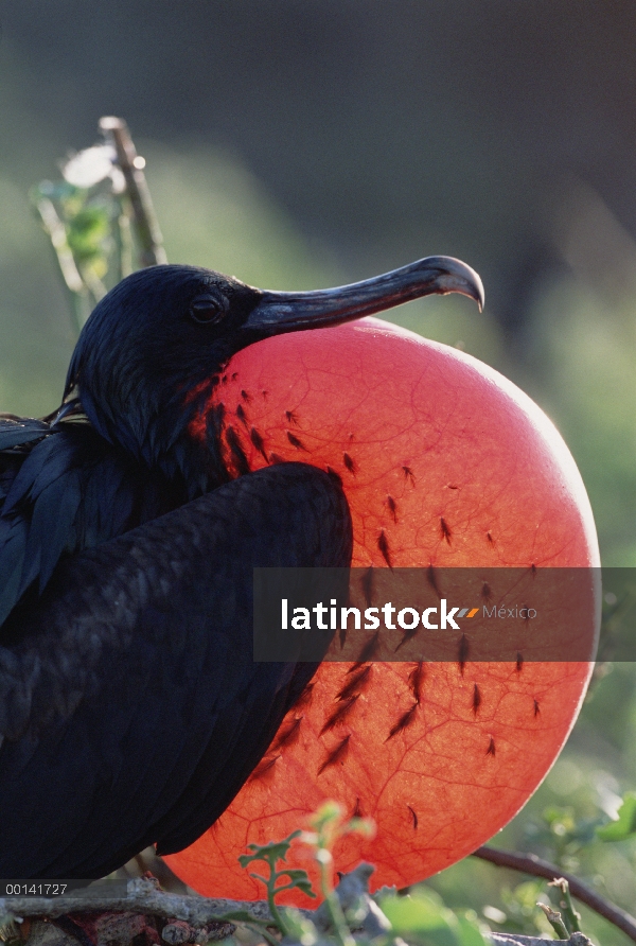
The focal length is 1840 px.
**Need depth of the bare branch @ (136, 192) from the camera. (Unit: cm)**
The camera is 90.4 cm from the bare branch @ (136, 192).

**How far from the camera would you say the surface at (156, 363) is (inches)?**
It's roughly 31.0 in from the lens.

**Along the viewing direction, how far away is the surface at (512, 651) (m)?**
Around 0.677 m.

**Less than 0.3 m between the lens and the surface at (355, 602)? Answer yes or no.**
no

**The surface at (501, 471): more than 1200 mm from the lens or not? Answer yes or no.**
no

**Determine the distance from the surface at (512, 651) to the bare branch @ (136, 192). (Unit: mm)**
Somewhere around 344 mm.

